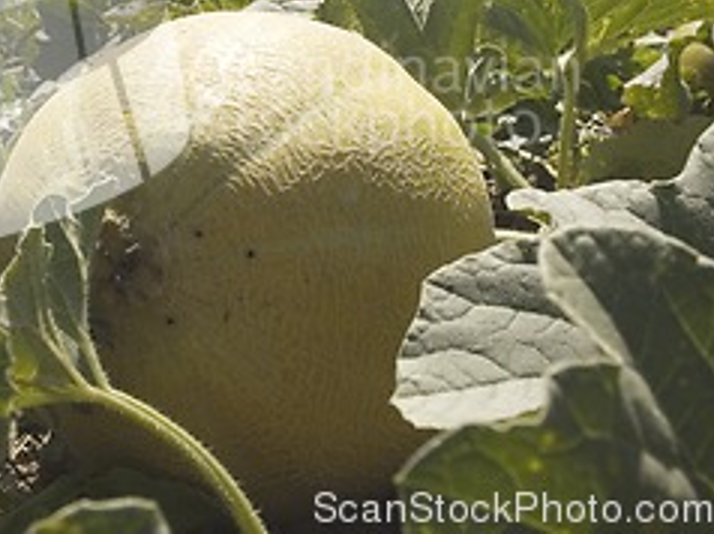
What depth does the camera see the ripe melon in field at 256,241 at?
Roughly 0.85 meters.
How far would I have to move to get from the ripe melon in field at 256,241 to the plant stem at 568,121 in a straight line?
Roughly 0.32 meters.
